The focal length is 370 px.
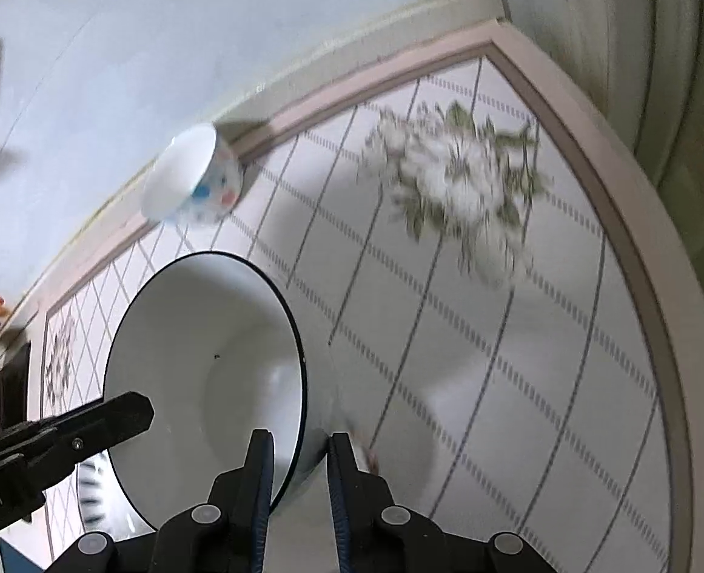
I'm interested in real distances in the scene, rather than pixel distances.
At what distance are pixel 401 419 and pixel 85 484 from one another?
350mm

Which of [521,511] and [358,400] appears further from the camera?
[358,400]

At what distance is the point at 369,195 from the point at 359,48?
6.78 inches

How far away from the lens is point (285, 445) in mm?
149

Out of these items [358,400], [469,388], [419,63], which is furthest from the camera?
[419,63]

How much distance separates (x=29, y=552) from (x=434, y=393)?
0.84 meters

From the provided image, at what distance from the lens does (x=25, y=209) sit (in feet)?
1.25

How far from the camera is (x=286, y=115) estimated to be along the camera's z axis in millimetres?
374

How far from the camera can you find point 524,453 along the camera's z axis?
0.605ft

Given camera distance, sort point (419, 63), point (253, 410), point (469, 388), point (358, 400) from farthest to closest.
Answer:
point (419, 63)
point (358, 400)
point (469, 388)
point (253, 410)

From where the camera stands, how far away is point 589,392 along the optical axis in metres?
0.18

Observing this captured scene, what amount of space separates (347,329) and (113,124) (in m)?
0.35

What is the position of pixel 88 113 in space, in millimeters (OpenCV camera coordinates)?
(-274, -207, 307)

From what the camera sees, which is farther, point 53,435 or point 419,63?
point 419,63

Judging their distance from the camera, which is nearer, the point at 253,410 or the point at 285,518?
the point at 253,410

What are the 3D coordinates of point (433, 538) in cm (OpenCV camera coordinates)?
(1.9, 5.0, 6.3)

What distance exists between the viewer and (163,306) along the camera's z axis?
0.15 metres

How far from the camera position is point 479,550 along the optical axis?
6.4 centimetres

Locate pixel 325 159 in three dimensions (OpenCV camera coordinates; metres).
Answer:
(-0.021, -0.115, 0.327)

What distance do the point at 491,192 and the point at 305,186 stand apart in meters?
0.16

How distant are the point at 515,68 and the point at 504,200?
0.15 metres

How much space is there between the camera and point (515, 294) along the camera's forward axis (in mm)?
219

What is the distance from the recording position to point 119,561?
49 millimetres
